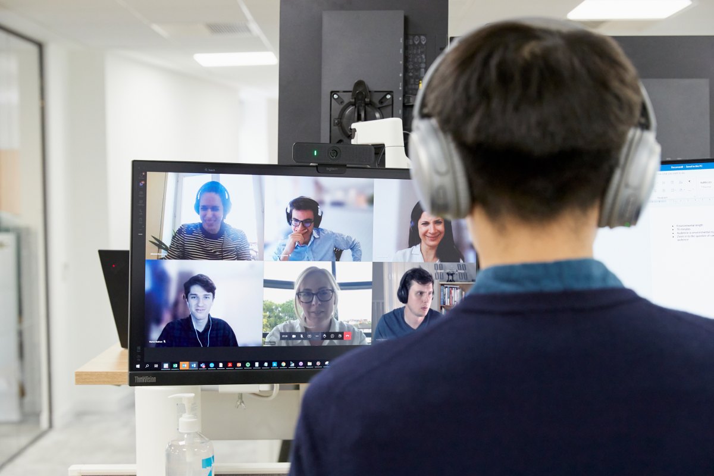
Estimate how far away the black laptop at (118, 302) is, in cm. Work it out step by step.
Edge pixels: (121, 249), (121, 347)
Physical size ≈ 20.2 cm
Apparent size = 347 - 249 = 98 px
Focal length ≈ 650 px
Distance = focal length × physical size / apparent size = 650 × 20.2 / 98 = 134.0 cm
